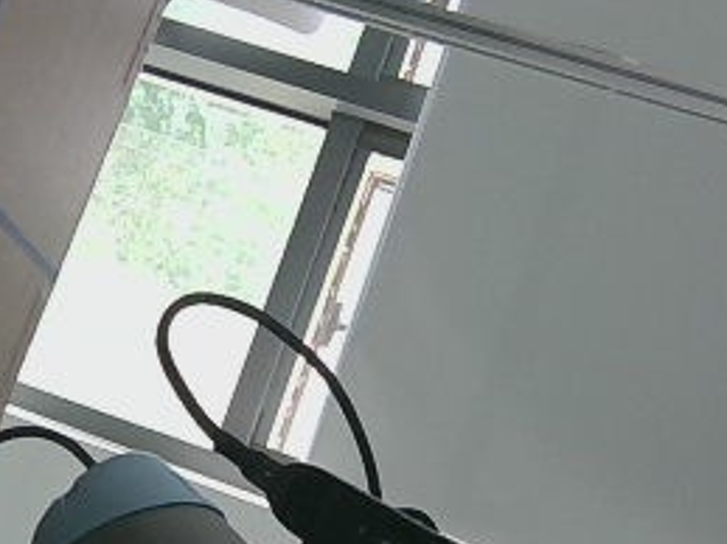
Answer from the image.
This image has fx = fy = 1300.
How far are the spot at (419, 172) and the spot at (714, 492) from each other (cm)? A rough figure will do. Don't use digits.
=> eighty-three centimetres
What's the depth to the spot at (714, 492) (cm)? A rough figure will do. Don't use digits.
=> two hundred fifty-two centimetres
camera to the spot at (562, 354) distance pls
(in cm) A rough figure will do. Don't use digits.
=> two hundred fifty-seven centimetres
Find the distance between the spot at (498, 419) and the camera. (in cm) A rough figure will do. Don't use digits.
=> two hundred fifty-six centimetres
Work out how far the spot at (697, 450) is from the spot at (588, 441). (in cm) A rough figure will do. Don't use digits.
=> twenty centimetres
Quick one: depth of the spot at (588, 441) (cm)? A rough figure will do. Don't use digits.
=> two hundred fifty-four centimetres
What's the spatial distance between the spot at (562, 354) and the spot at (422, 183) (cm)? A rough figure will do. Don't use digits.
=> forty-three centimetres
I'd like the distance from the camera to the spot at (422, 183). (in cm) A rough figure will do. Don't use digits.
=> two hundred sixty-five centimetres
